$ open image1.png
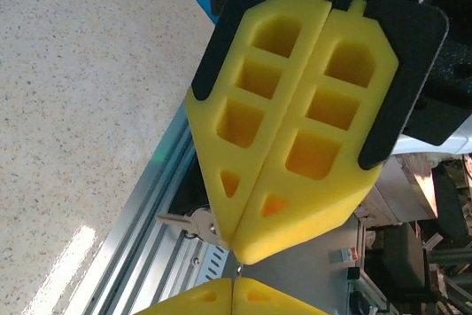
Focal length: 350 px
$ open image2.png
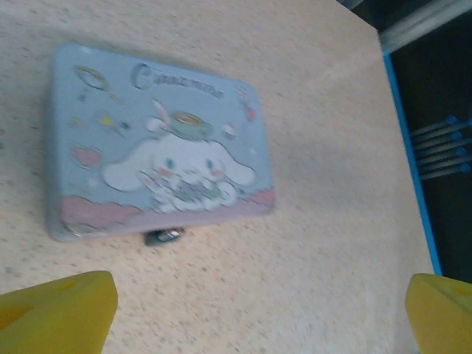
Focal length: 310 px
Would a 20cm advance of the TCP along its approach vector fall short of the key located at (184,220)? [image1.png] Yes
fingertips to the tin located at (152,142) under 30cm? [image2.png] Yes
